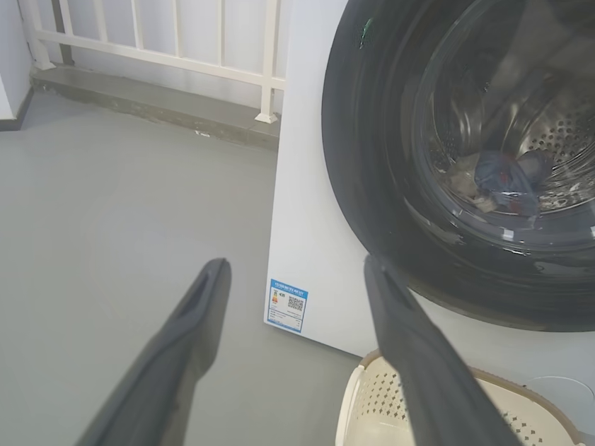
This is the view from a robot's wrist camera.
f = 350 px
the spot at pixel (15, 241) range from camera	751 mm.
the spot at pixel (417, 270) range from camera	416 mm.
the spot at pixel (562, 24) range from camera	299 mm.
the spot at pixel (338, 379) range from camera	567 mm.
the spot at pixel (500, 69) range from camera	347 mm.
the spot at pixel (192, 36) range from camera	1095 mm.
